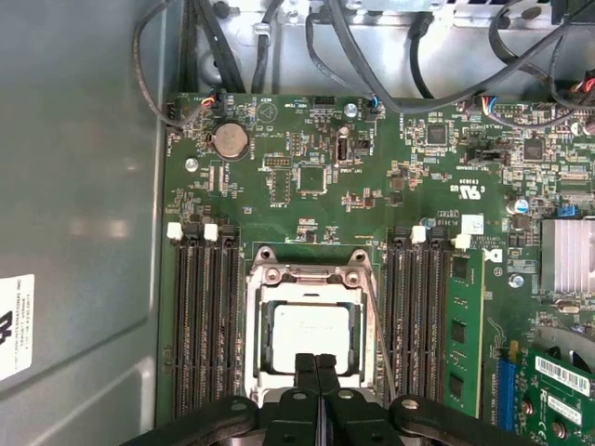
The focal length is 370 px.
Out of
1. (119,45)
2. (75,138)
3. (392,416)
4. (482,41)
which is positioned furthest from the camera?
(482,41)

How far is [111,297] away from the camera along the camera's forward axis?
169 millimetres

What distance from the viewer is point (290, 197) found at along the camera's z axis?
0.723ft

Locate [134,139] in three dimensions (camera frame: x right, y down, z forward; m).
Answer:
(-0.083, -0.045, 0.189)

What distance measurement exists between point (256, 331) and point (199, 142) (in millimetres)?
118

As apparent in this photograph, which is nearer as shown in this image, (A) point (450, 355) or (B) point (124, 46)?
(B) point (124, 46)

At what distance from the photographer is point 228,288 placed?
21.6 centimetres

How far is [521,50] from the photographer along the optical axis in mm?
234

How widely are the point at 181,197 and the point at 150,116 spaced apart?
0.05 meters

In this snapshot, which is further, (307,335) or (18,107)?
(307,335)

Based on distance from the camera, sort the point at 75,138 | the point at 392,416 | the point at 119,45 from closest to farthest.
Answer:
the point at 392,416 → the point at 75,138 → the point at 119,45

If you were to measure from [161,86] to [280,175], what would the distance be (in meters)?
0.09

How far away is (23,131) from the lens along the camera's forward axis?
0.11 meters

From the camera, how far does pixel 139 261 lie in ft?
0.65

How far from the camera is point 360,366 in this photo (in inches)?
8.39

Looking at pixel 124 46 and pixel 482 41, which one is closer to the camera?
pixel 124 46

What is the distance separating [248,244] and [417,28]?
170 mm

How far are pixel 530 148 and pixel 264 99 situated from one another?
0.16 metres

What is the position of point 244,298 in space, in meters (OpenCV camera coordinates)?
(-0.030, 0.042, 0.219)

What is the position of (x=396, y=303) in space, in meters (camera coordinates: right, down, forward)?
(0.059, 0.044, 0.215)

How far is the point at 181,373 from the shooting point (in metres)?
0.22

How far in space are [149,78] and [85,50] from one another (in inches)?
2.22

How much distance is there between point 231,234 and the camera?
202mm
